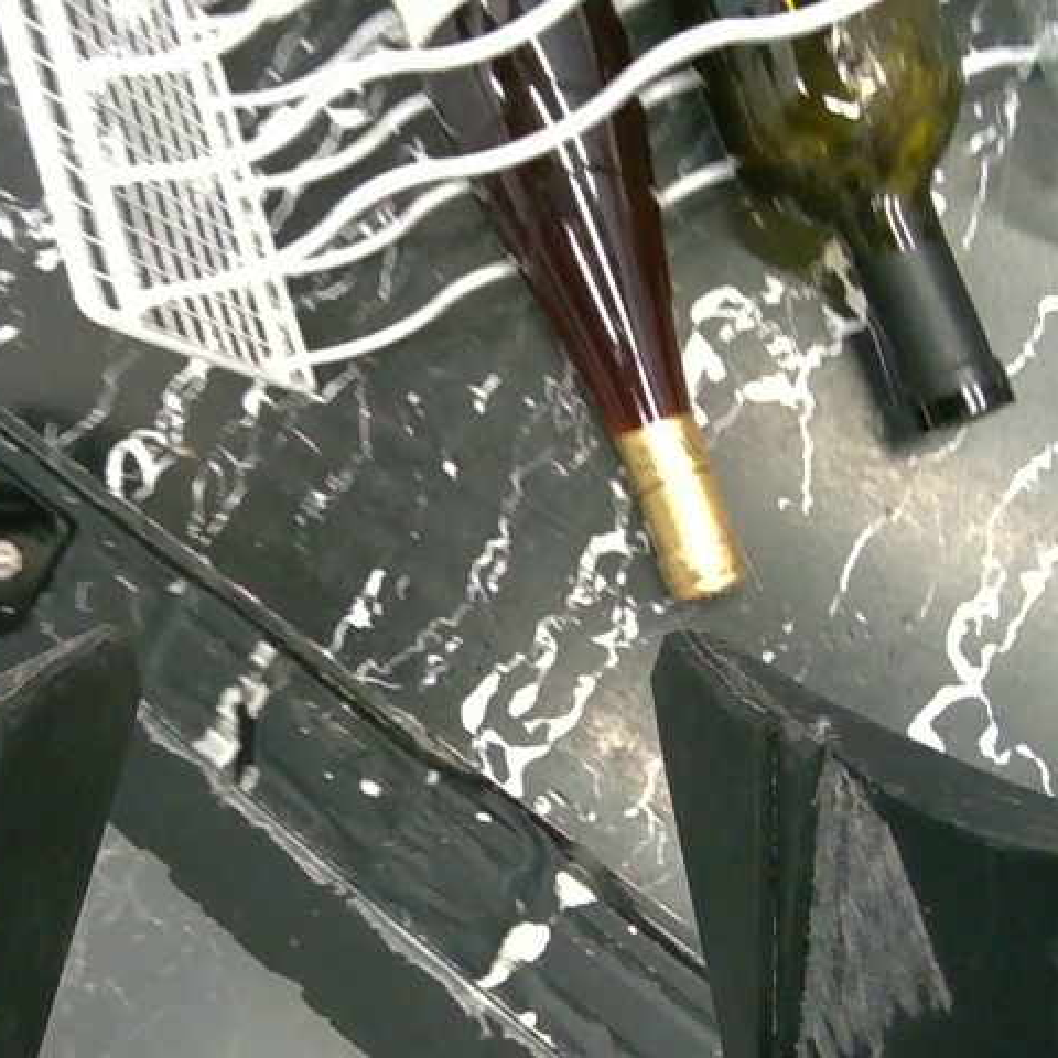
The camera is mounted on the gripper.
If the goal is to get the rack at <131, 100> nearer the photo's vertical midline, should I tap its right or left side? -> left
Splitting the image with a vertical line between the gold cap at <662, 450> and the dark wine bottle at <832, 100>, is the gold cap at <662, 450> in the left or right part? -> left
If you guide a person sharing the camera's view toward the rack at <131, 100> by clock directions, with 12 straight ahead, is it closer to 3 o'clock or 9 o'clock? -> 9 o'clock
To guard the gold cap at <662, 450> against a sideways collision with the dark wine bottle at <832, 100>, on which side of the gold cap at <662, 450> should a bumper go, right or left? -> right
